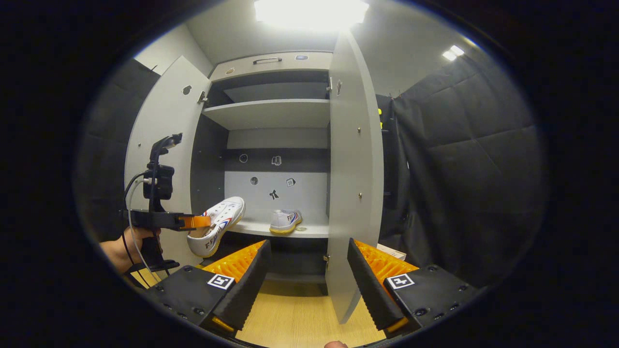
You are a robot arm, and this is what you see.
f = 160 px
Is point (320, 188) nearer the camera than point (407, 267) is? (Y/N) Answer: N
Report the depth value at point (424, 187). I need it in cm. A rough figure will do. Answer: 79 cm
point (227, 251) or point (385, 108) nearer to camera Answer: point (227, 251)
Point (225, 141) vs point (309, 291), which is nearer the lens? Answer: point (309, 291)
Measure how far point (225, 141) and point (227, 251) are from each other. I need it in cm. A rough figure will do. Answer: 57 cm
